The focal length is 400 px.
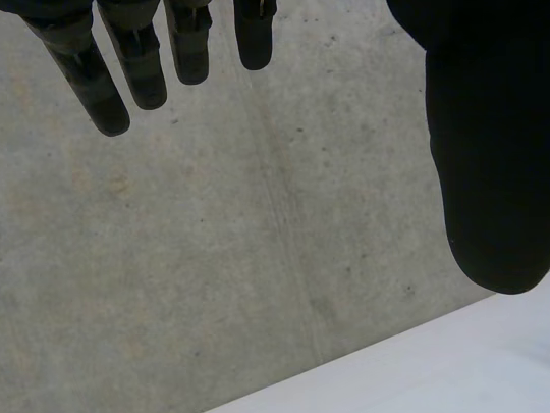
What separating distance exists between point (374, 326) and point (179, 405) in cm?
38.4

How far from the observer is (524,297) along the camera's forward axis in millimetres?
779

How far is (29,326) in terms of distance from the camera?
1.996 ft

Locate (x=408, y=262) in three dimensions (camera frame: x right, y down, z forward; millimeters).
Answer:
(263, 111, 786)

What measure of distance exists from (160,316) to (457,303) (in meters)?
0.588

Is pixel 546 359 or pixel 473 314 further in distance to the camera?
pixel 473 314

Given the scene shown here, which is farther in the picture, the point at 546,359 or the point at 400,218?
the point at 400,218

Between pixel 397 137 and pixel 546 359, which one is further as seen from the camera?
pixel 397 137

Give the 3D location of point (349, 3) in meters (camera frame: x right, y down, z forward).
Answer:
(0.140, -0.379, 0.762)

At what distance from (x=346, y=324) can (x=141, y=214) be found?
1.393 feet

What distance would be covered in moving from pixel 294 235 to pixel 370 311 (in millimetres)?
213

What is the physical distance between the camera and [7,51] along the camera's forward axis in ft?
2.002

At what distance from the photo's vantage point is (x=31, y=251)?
2.008 ft

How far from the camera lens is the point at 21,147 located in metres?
0.612

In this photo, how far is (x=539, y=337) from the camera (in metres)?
0.620

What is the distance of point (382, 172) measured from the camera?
77.4 centimetres

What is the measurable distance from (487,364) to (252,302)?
38.0 cm

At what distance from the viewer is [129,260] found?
650mm

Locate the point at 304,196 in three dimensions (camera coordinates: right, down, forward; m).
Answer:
(0.052, -0.018, 0.732)

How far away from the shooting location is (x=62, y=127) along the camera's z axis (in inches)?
24.74

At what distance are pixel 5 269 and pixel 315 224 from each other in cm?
51.2
